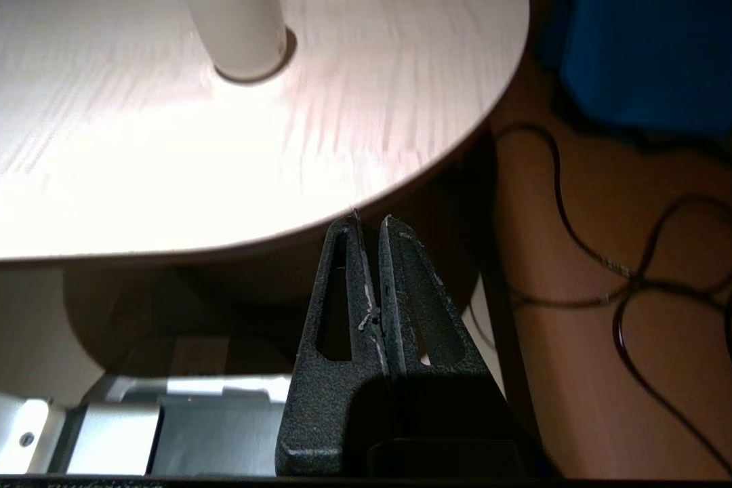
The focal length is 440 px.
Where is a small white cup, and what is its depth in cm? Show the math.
Location: (238, 24)
Edge pixels: (202, 40), (286, 40)
Size in the image = 286 − 202 = 84 px
True size ≈ 7.1 cm
Distance = focal length × true size / size in the image = 440 × 7.1 / 84 = 37.2 cm
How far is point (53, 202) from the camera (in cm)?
34.4
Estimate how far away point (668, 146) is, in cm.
66.8
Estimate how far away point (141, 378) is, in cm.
83.1
